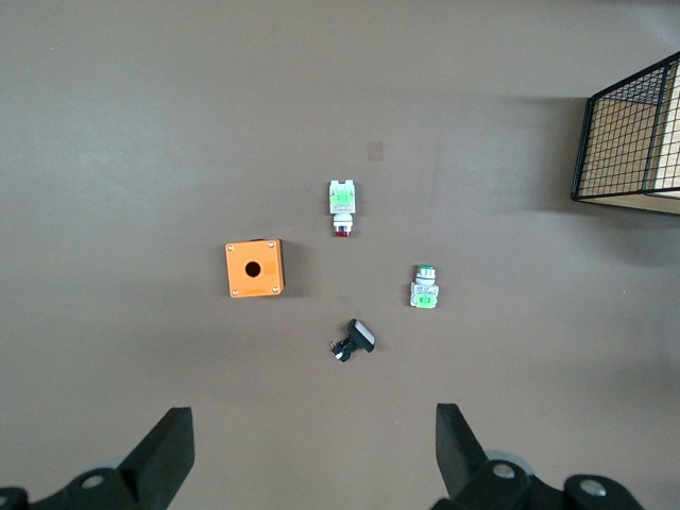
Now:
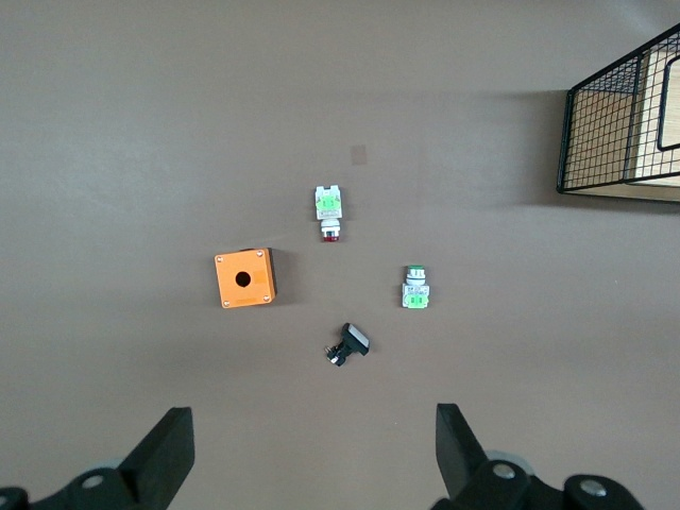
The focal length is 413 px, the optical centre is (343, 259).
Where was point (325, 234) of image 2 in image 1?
[337, 228]
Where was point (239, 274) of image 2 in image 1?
[249, 264]
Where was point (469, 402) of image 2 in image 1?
[470, 403]
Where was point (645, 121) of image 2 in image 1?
[668, 133]
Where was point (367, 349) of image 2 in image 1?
[372, 346]
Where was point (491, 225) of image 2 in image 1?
[503, 229]
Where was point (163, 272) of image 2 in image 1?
[171, 258]
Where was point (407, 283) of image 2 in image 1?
[416, 282]
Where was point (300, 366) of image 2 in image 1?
[304, 359]
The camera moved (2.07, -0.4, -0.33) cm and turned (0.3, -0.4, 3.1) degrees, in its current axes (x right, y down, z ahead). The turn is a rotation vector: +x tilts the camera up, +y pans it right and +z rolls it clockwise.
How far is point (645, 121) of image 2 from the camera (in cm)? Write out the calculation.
Match in image 1: (668, 133)
Lens distortion: small
With the camera's turn undone = (668, 133) rotated by (-0.3, 0.4, -3.1) degrees = (665, 117)
Parallax in x = 665 − 645 = 20 px
Pixels from centre = 665 − 343 = 322 px
Depth = (focal length × move right − pixels from centre × move ahead) ÷ parallax = (413 × 2.07 − 322 × (-0.33)) ÷ 20 = (854.91 − (-106.26)) ÷ 20 = 961.17 ÷ 20 = 48.1 cm
